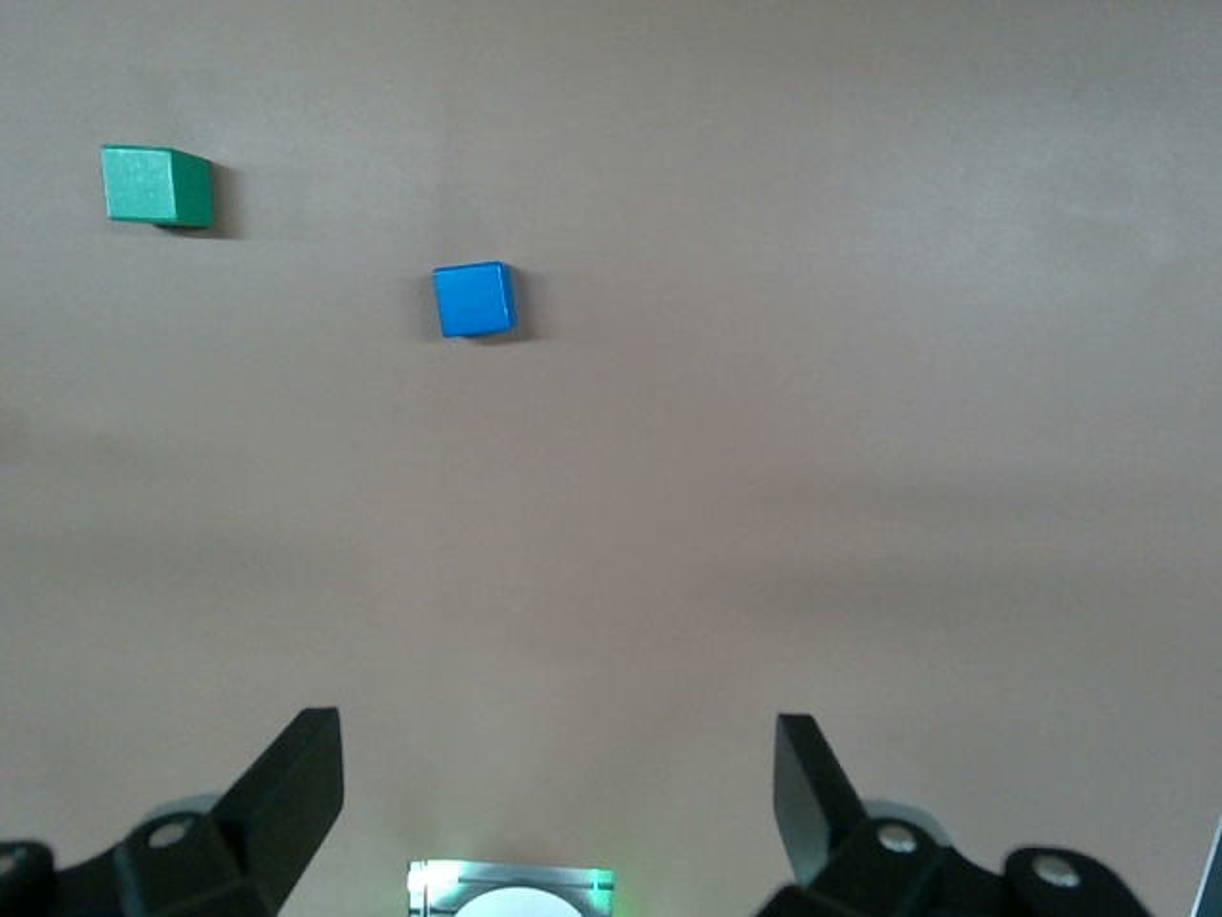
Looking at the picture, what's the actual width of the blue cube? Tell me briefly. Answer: The real width of the blue cube is roughly 5.6 centimeters.
